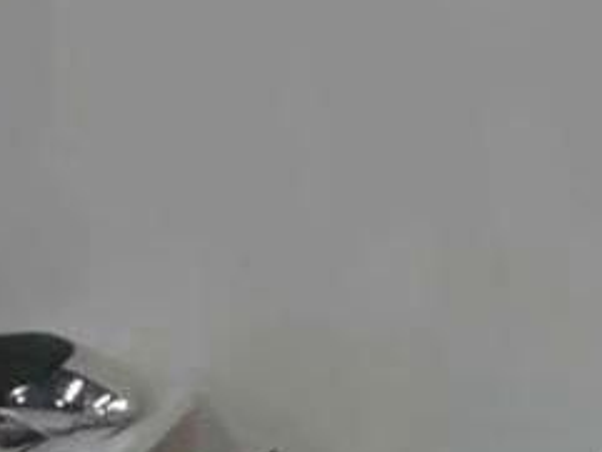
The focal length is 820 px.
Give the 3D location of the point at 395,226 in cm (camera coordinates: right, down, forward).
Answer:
(8.3, 0.0, 70.1)

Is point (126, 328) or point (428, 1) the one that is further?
point (126, 328)

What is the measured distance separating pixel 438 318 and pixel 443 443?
4.51 inches

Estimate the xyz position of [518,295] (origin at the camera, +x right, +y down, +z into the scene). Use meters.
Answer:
(0.186, 0.060, 0.683)

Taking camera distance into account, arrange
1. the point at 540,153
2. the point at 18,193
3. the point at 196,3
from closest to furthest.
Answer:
the point at 540,153, the point at 196,3, the point at 18,193

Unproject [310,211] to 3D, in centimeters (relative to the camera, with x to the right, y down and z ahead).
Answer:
(1.1, -1.2, 71.7)

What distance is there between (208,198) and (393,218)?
16.3 cm

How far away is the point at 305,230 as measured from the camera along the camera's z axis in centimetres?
72.0

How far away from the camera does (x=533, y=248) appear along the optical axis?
675 millimetres

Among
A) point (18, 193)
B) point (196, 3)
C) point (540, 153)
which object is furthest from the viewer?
point (18, 193)

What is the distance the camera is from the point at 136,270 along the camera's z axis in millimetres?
762

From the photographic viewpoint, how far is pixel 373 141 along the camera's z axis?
0.696m

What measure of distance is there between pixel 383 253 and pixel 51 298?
0.310 metres

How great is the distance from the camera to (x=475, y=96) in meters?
0.671

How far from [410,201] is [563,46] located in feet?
0.581

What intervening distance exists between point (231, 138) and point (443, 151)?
18.3 centimetres

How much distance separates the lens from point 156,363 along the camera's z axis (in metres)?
0.769

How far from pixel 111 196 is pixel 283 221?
157mm

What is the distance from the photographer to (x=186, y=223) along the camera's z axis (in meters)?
0.745

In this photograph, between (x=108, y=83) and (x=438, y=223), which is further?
(x=108, y=83)

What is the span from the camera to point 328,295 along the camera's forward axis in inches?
28.45

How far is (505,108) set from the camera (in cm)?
66.7

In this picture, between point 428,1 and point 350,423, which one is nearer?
point 428,1
